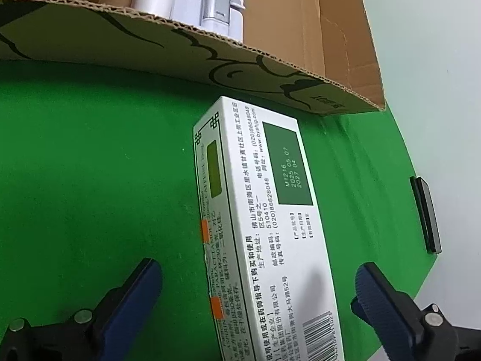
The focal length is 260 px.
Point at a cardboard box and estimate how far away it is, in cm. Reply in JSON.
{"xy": [271, 289], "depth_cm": 11.7}
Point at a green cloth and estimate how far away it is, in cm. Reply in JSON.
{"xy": [53, 175], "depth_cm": 9.8}
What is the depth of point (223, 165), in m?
0.132
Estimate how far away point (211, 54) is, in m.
0.125
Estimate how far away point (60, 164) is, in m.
0.102
